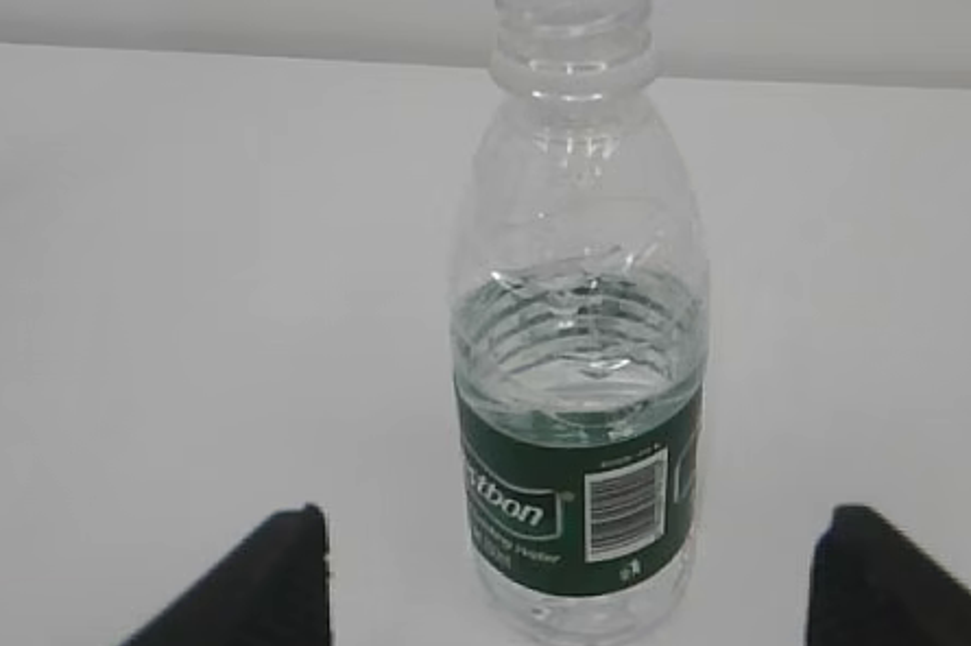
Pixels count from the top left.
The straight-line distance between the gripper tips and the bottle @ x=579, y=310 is 112 millimetres.
